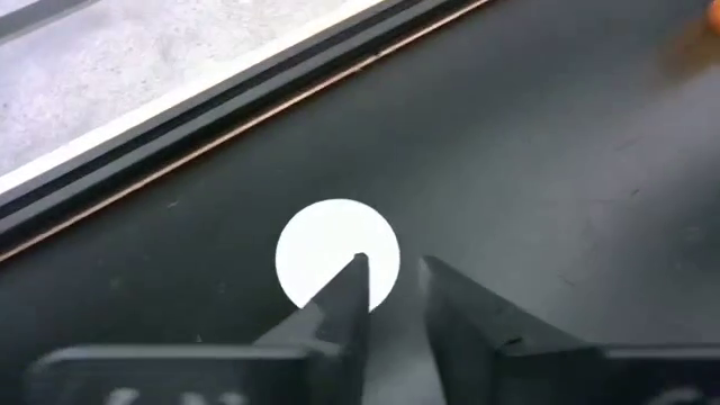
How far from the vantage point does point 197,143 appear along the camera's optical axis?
0.684 ft

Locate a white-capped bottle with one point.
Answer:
[326, 248]

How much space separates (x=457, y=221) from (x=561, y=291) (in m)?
0.069

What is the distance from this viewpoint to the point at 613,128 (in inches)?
8.89

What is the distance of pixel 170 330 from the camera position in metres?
0.185

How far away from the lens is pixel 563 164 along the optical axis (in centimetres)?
21.8

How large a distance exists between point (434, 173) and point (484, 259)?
5.6 centimetres

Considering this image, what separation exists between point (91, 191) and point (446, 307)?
0.202m

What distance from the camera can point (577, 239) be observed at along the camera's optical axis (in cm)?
20.8

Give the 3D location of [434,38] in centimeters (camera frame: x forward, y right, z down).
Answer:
(23.3, 4.6, -10.8)

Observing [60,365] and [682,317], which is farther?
[682,317]

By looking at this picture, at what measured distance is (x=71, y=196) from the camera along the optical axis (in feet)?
0.626

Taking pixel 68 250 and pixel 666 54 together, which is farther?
pixel 666 54

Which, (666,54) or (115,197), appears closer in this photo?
(115,197)

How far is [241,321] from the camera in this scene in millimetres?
188

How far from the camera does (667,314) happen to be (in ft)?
0.660

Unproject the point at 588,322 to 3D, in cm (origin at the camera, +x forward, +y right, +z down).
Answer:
(19.8, 12.4, 6.4)
